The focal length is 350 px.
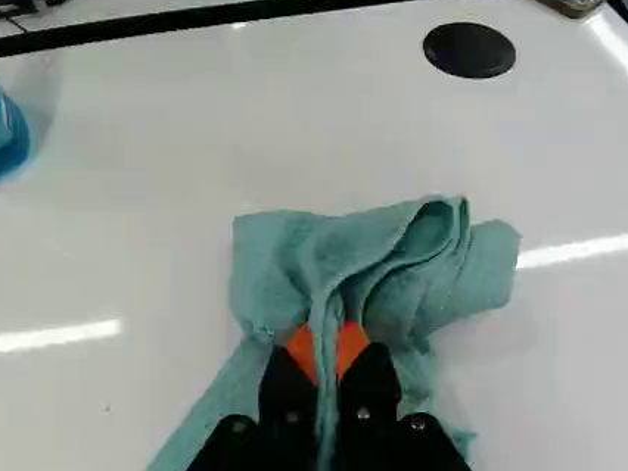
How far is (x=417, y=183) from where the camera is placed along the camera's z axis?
278 mm

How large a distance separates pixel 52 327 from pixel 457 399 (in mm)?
255

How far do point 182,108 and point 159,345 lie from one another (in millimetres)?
216

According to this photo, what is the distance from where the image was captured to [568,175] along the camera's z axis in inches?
10.95

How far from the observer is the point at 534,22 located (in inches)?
15.30

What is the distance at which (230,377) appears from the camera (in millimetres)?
176

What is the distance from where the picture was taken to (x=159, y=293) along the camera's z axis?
0.769 ft

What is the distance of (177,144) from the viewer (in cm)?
30.7

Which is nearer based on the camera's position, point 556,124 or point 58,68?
point 556,124

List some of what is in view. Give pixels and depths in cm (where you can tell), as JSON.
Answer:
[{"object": "black disc", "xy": [469, 52], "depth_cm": 36.2}, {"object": "towel", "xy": [270, 264]}]

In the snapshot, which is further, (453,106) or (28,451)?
(453,106)

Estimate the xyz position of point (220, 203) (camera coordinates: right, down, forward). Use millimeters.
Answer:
(-71, -23, 273)

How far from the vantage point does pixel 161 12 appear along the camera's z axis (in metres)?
0.41

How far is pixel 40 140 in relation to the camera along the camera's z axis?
1.033 ft

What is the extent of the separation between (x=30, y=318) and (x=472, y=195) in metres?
0.32

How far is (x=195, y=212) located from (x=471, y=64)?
0.29 m

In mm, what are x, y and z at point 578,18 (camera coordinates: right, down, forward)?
(286, -234, 392)
